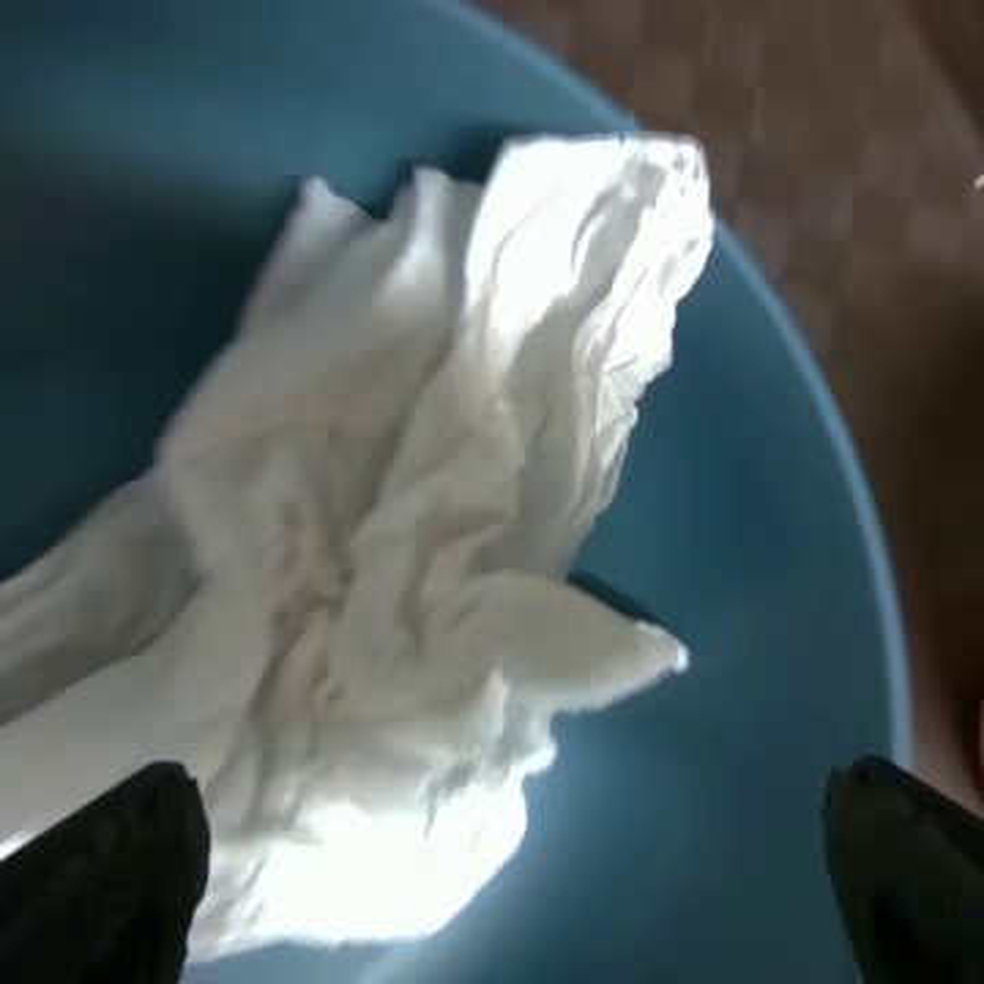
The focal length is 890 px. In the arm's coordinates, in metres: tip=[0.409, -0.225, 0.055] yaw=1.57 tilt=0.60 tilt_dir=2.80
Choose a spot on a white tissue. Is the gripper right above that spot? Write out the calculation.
White tissue: at (299, 624)
Going straight down, the gripper lands at: (454, 755)
Error right in the image ≈ -0.022 m
Error up in the image ≈ 0.019 m
Image right, in the arm's axes = (cos(yaw), sin(yaw)) = (cos(1.57), sin(1.57)) = (0.001, 1.000)
Image up, in the arm's axes = (-sin(yaw), cos(yaw)) = (-1.000, 0.001)
Move = error right × image right + error up × image up = -0.022 × (0.001, 1.000) + 0.019 × (-1.000, 0.001) = (-0.019, -0.022) m
Goal = tip + move = (0.409, -0.225) + (-0.019, -0.022) = (0.390, -0.247) m
Distance to move = √((-0.019)² + (-0.022)²) = 0.029 m
Lined up (within 0.02 m)? 0.029 ≥ 0.02, so no
